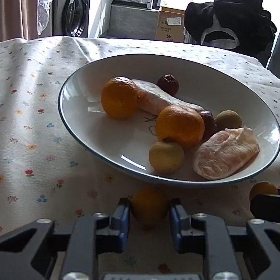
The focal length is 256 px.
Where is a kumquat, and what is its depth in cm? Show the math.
Location: (150, 205)
Endpoints: (136, 218), (164, 192)
Apparent size = √((164 − 136)² + (218 − 192)²) = 38 px
Real size ≈ 2.3 cm
Distance = focal length × real size ÷ apparent size = 256 × 2.3 ÷ 38 = 15.5 cm
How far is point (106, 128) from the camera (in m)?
0.23
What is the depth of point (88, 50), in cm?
38.3
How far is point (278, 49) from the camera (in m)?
1.14
